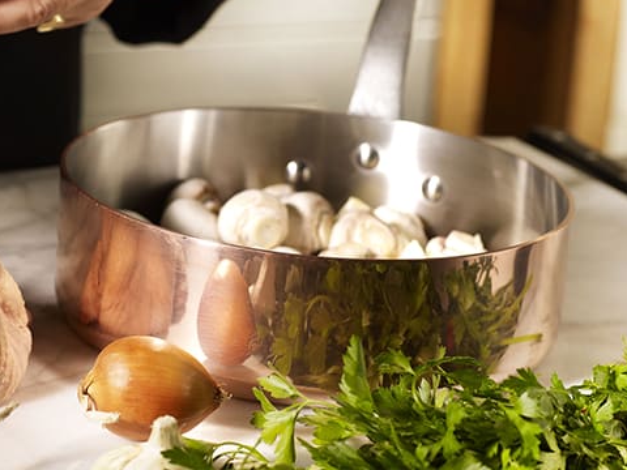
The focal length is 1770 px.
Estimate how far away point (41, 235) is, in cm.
101.9
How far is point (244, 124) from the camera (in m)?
1.003
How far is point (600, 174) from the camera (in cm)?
117.9
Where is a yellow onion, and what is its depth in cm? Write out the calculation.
Position in the image: (146, 387)
Opposite edges: (79, 387), (224, 392)
Apparent size = √((224 − 79)² + (392 − 387)²) = 145 px
Physical size ≈ 6.4 cm
Depth = focal length × physical size / apparent size = 1770 × 6.4 / 145 = 78.1 cm
